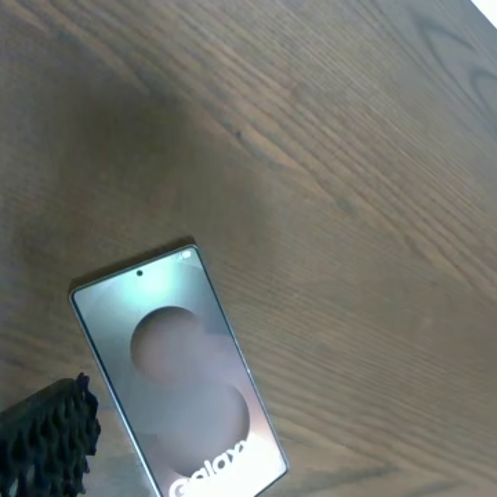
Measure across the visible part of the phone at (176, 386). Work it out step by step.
Actual size ≈ 7.7 cm
Edges: (120, 410), (243, 358)
Apparent size = √((243 − 120)² + (410 − 358)²) = 134 px
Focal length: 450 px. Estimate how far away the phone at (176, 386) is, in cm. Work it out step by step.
Depth = focal length × actual size ÷ apparent size = 450 × 7.7 ÷ 134 = 25.9 cm
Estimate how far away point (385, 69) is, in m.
0.426
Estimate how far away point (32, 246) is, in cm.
23.7
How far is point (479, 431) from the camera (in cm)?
42.7
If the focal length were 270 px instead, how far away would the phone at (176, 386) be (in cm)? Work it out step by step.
Depth = focal length × actual size ÷ apparent size = 270 × 7.7 ÷ 134 = 15.5 cm
